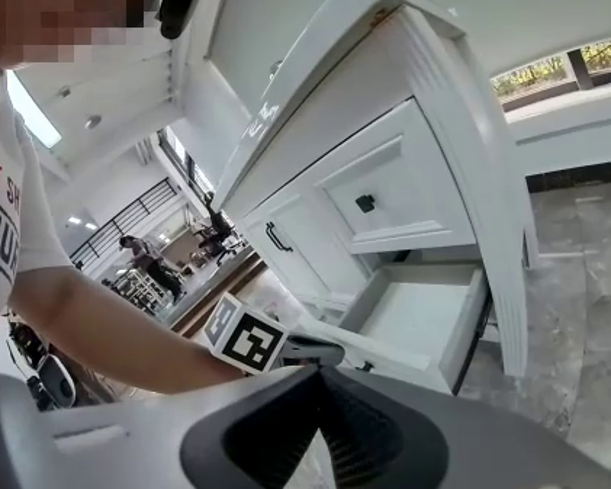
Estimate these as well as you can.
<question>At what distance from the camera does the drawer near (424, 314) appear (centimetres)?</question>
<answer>About 40.0 centimetres.</answer>
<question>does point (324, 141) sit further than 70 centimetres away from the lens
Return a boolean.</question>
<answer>False</answer>
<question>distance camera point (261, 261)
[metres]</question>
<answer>About 3.031 metres.</answer>
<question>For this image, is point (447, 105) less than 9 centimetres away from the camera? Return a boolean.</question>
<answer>False</answer>
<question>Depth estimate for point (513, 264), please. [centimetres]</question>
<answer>About 24.6 centimetres.</answer>
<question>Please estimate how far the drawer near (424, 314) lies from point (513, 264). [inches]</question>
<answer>About 8.0 inches.</answer>
